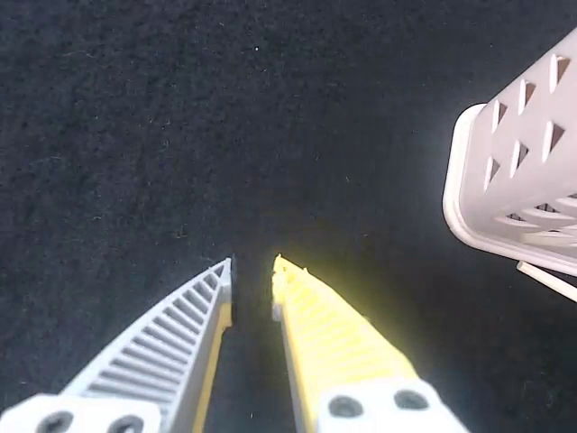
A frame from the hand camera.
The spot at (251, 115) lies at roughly 19.0 centimetres from the camera.
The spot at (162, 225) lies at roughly 17.2 centimetres from the camera.
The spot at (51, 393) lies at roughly 15.2 centimetres from the camera.
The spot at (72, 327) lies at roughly 15.8 centimetres from the camera.
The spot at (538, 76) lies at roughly 15.2 centimetres from the camera.
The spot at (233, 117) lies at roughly 18.8 centimetres from the camera.
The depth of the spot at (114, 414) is 6.8 centimetres.
